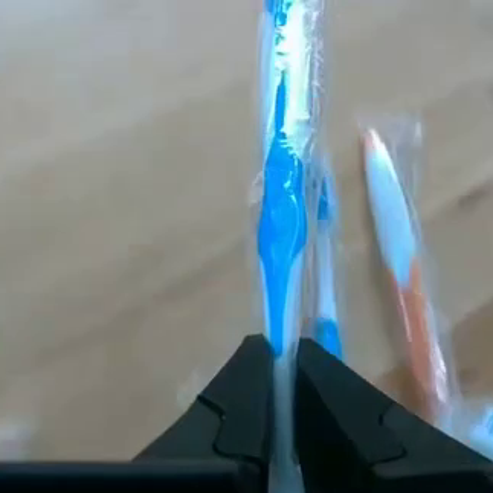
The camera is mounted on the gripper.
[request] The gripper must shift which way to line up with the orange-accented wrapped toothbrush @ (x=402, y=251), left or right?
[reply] Right.
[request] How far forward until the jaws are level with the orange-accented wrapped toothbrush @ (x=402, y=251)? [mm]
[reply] Roughly 98 millimeters.
